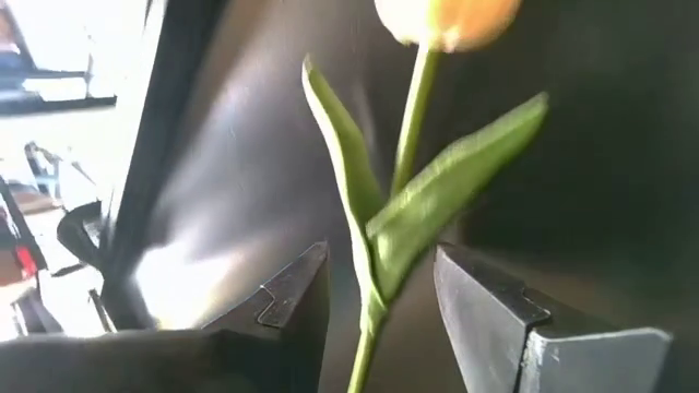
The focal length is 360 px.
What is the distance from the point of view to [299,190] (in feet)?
0.526

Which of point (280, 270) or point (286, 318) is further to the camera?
point (280, 270)

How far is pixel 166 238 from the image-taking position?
28.3 centimetres

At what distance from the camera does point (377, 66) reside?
0.382 ft

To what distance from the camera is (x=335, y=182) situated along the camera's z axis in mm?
144

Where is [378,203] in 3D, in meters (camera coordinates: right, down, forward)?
(0.008, 0.002, 0.120)

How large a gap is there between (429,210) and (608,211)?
1.75 inches

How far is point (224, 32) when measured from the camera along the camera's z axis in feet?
0.524

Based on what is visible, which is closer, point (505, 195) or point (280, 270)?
point (505, 195)

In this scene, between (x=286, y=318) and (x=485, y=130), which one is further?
(x=485, y=130)

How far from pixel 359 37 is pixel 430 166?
4.9cm

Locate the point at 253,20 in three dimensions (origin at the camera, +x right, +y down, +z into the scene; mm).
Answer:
(-42, -73, 146)

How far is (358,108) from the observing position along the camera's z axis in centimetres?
12.6

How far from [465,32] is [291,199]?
0.111 metres

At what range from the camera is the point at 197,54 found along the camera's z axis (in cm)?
17.7

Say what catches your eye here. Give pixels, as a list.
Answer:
- cream tulip (399, 187)

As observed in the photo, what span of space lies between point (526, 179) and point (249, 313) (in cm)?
7.9

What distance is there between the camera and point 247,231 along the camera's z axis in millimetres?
201
